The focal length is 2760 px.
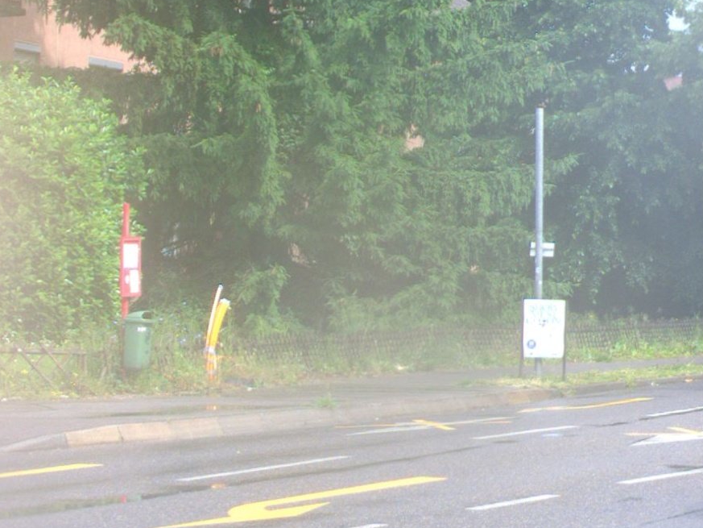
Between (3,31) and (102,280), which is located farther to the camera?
(3,31)

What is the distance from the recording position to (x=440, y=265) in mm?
48682

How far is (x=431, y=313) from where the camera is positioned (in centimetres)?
4784

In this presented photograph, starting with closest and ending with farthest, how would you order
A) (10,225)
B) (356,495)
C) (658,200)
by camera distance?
1. (356,495)
2. (10,225)
3. (658,200)

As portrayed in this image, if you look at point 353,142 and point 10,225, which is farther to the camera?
point 353,142

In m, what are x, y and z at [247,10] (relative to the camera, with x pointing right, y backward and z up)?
(-1.85, -49.35, 4.48)

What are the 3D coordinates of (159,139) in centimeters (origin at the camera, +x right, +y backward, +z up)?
(-321, -4637, 206)

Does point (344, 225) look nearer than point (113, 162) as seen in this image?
No

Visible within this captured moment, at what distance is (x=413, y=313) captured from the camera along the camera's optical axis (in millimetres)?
48129

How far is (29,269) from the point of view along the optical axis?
4380 centimetres

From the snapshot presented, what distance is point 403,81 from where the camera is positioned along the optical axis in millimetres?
48166

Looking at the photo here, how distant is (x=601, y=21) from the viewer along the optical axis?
69.8m

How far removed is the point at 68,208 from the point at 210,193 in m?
3.80

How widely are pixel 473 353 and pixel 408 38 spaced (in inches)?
267

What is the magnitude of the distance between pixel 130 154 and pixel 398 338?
564 centimetres

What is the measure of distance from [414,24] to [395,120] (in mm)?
1679

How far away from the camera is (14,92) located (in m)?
45.3

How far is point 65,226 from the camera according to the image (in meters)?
44.2

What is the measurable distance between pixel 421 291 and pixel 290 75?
4.66 metres

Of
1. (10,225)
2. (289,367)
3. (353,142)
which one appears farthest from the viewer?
(353,142)

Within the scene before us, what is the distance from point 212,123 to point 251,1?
7.56 ft

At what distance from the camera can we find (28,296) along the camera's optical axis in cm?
4377

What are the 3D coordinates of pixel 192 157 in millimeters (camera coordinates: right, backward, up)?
(-2687, -47135, 1790)
